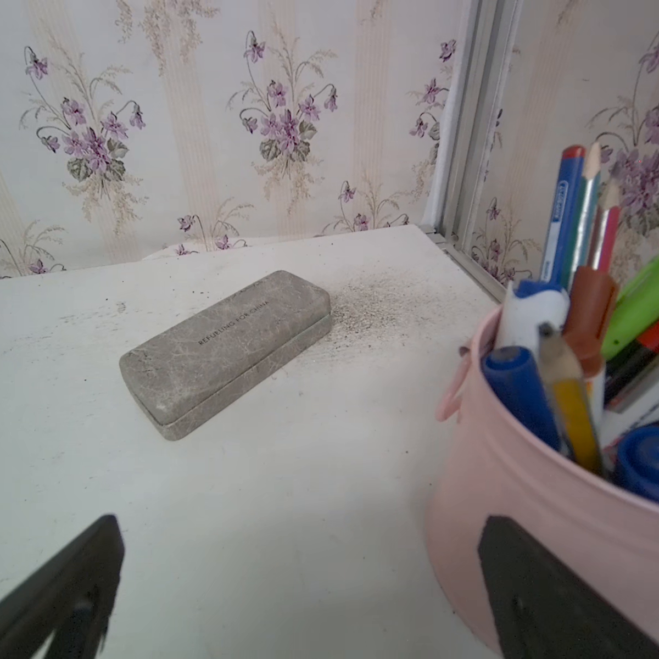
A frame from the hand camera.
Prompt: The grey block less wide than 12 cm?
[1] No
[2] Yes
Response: [2] Yes

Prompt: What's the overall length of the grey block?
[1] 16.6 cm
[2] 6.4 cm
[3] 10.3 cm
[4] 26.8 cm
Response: [1] 16.6 cm

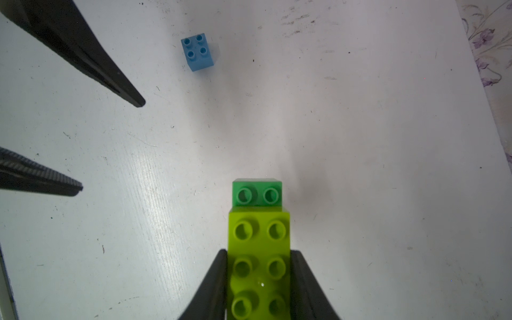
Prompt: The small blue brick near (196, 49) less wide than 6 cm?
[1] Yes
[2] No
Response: [1] Yes

